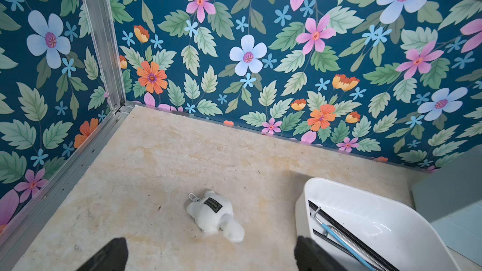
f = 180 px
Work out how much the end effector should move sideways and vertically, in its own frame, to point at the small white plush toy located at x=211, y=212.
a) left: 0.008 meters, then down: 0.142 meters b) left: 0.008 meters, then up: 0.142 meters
a

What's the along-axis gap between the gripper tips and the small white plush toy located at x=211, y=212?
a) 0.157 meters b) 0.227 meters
a

